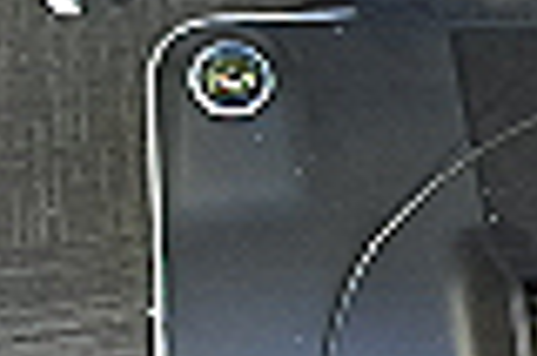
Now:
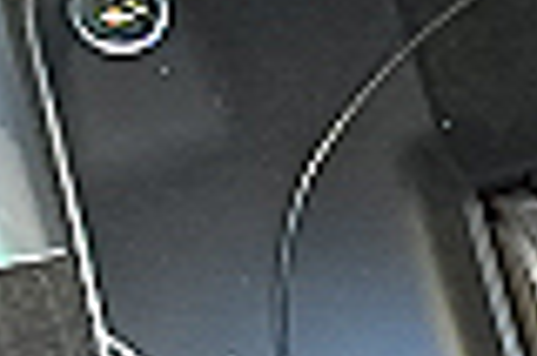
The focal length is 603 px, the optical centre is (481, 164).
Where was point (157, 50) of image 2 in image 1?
[256, 118]
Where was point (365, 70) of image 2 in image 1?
[432, 164]
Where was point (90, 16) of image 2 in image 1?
[204, 80]
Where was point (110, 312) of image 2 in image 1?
[175, 349]
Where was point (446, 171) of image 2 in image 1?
[492, 263]
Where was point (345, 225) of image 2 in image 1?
[395, 300]
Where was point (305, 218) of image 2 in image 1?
[362, 287]
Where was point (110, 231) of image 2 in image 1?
[187, 274]
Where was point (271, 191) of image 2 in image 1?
[335, 257]
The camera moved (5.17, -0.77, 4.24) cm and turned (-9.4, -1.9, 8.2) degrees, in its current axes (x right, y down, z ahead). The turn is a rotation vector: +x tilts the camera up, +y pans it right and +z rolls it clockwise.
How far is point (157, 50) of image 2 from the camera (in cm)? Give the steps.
Same point in image 1: (256, 118)
Lens distortion: small
Without the rotation = (256, 118) rotated by (9.4, 1.9, -8.2) degrees = (262, 50)
Parallax in x = 262 − 157 = 105 px
Pixels from centre = 262 − 481 = -219 px
Depth = (focal length × move right − pixels from centre × move ahead) ÷ parallax = (603 × 5.17 − (-219) × 4.24) ÷ 105 = (3117.51 − (-928.56)) ÷ 105 = 4046.07 ÷ 105 = 38.5 cm
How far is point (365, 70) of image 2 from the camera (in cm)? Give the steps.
Same point in image 1: (432, 164)
Lens distortion: small
Without the rotation = (432, 164) rotated by (9.4, 1.9, -8.2) degrees = (445, 70)
Parallax in x = 445 − 365 = 80 px
Pixels from centre = 445 − 481 = -36 px
Depth = (focal length × move right − pixels from centre × move ahead) ÷ parallax = (603 × 5.17 − (-36) × 4.24) ÷ 80 = (3117.51 − (-152.64)) ÷ 80 = 3270.15 ÷ 80 = 40.9 cm
